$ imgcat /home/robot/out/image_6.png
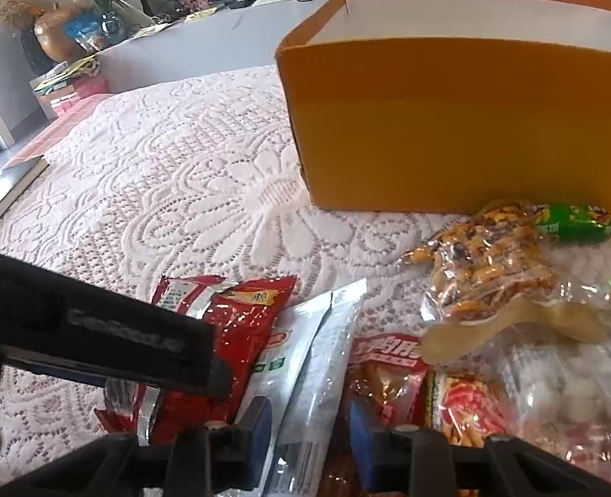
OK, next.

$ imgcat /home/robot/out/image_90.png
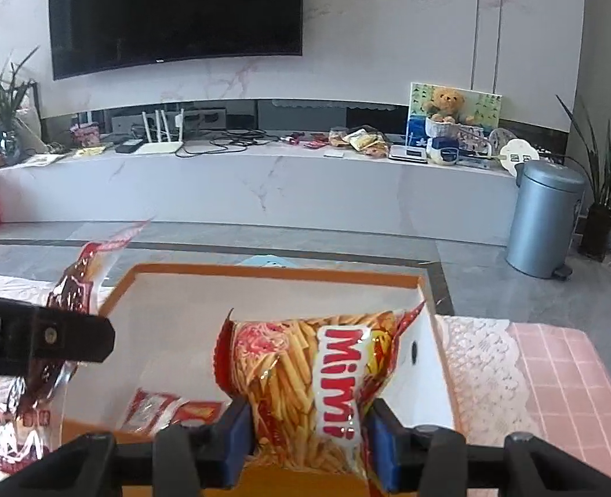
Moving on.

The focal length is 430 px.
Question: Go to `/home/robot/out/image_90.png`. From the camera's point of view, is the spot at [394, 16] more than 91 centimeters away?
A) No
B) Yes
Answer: B

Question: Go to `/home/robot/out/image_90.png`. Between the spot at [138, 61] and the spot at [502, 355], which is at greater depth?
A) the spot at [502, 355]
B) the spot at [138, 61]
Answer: B

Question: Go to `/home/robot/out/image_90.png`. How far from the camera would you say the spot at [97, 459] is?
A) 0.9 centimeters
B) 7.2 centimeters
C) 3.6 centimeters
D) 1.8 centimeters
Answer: B

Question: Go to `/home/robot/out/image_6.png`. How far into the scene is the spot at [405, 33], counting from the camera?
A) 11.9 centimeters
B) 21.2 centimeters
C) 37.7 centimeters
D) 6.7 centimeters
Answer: C

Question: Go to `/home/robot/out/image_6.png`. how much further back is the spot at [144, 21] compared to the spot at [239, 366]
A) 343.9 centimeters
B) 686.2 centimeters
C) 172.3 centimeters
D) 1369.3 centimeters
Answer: C

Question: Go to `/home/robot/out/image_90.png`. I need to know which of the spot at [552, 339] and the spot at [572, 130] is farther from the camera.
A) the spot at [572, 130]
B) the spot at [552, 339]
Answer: A

